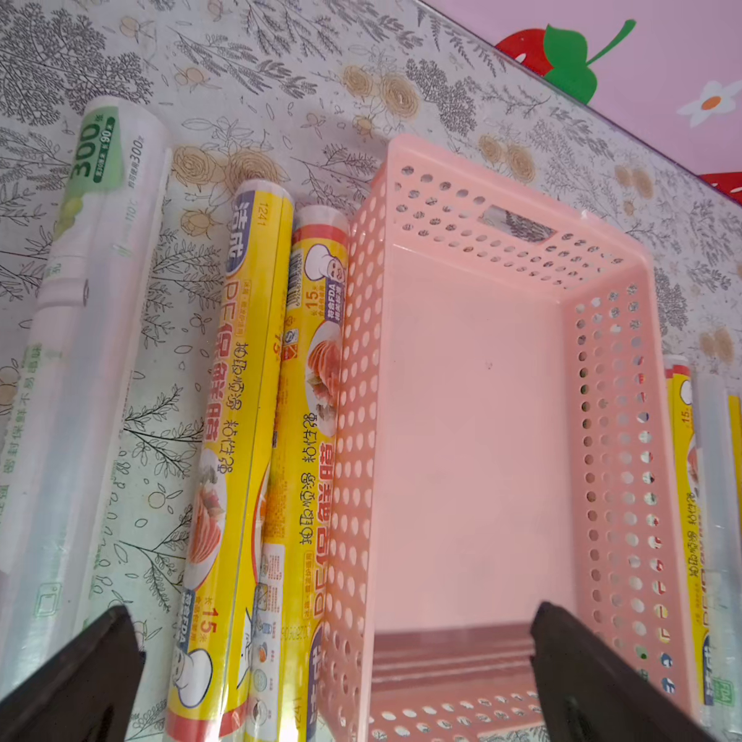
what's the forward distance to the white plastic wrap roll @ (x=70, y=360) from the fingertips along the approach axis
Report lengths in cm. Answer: 11.7 centimetres
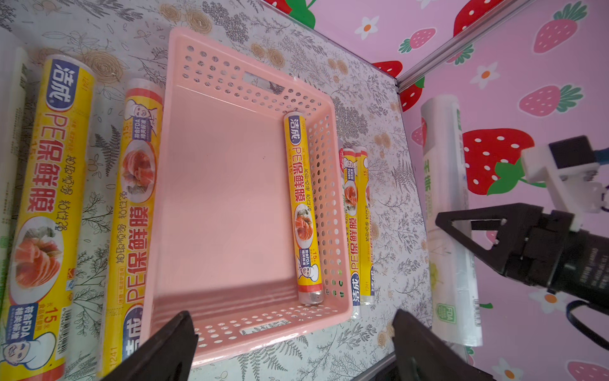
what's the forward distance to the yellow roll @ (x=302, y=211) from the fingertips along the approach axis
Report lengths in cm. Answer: 23.8 centimetres
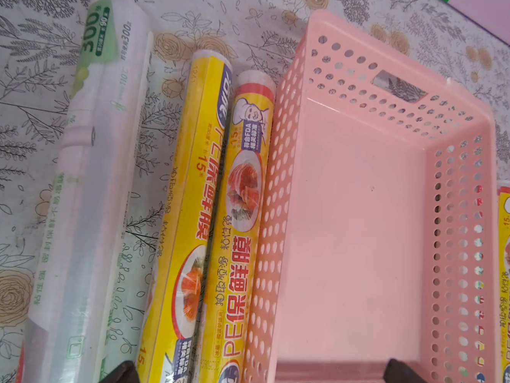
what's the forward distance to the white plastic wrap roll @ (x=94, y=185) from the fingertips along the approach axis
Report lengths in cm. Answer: 10.6 centimetres
